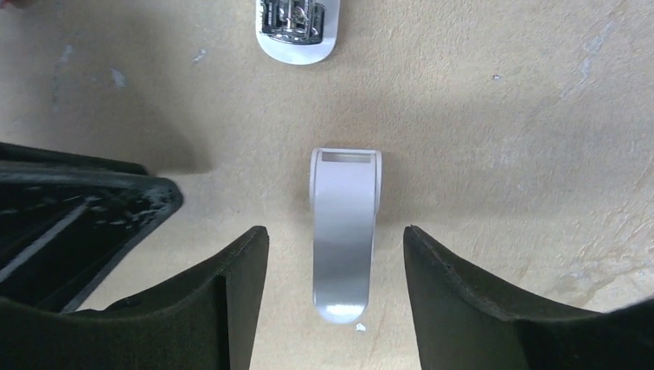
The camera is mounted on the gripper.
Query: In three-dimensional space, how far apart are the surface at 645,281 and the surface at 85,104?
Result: 27.2 cm.
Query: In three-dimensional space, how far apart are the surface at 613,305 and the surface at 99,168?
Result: 24.6 cm.
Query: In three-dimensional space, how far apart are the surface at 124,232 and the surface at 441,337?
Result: 11.3 cm.
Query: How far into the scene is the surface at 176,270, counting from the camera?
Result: 19.5 cm.
